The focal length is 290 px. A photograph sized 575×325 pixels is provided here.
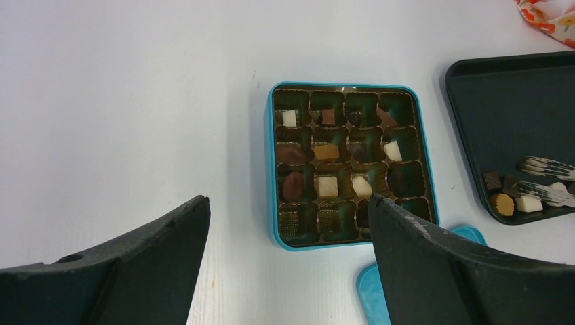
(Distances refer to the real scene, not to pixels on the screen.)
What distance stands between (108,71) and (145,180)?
0.144 m

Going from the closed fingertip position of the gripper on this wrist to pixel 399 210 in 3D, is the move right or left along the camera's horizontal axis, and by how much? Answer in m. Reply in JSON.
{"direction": "right", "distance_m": 0.044}

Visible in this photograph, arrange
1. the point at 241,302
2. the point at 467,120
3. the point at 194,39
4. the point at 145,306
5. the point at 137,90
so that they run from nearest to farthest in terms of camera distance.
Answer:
the point at 145,306, the point at 241,302, the point at 137,90, the point at 194,39, the point at 467,120

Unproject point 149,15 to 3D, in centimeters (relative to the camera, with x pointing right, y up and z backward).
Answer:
(-18.6, 19.4, -37.8)

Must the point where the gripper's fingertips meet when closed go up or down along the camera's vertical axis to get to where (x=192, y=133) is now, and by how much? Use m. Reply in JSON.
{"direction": "up", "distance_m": 0.055}

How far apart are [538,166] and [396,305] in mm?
443

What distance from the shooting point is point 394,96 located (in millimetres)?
357

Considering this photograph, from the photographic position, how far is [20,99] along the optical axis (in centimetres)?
32.7

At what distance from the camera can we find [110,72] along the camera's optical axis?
0.352m

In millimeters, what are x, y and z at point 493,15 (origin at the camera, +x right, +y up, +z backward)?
(337, 249, -486)

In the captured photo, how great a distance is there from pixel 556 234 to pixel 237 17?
53.7 centimetres

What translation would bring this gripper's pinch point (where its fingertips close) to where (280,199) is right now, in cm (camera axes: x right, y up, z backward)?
(-1.1, -2.2, -18.1)

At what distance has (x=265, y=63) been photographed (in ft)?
1.281

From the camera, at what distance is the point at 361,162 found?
35.1 centimetres

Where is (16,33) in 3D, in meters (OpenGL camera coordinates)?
(-0.325, 0.154, -0.344)

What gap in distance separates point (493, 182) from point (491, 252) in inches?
15.01

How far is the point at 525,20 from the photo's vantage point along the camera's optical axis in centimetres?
49.6

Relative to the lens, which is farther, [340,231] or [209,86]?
[209,86]

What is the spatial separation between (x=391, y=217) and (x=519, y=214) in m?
0.384

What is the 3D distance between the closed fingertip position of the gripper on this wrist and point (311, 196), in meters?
0.193

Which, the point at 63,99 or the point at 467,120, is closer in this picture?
the point at 63,99

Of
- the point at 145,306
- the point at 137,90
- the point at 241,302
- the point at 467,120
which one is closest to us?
the point at 145,306

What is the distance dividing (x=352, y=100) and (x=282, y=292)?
238mm

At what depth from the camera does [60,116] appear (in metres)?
0.330

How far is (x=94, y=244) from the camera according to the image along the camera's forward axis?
0.307 metres

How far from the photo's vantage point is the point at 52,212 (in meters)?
0.306

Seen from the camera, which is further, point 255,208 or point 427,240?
point 255,208
